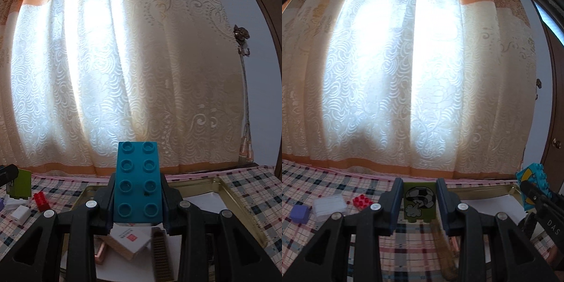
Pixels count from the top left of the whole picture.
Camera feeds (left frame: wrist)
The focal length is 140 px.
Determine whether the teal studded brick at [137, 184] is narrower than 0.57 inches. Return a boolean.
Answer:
False
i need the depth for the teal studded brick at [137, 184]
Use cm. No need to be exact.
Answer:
About 9 centimetres from the camera.
